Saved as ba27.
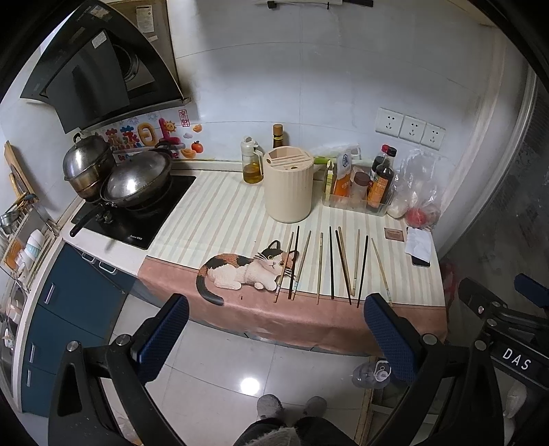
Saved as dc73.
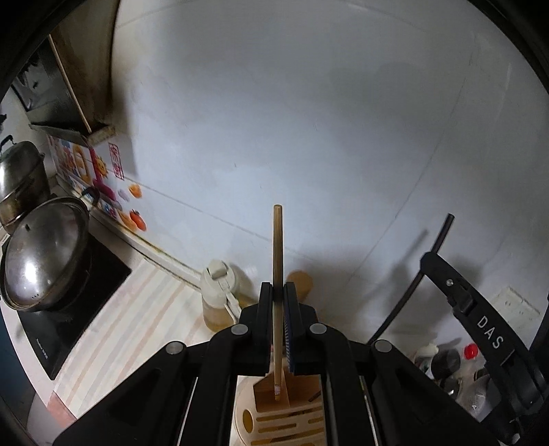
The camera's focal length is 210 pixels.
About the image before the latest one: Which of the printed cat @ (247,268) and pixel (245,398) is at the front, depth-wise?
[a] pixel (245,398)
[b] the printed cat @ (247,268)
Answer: [b]
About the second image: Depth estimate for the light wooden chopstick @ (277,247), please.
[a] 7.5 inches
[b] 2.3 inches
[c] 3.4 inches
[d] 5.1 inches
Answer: [d]
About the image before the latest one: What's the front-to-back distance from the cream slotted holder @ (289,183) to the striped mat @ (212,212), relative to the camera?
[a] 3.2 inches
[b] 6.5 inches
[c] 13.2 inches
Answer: [b]
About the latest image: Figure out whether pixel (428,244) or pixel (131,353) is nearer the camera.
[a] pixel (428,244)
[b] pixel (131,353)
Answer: [a]
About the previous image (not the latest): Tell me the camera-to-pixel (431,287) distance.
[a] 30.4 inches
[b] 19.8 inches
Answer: [b]
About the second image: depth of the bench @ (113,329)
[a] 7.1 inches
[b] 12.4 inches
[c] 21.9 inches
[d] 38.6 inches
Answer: [b]
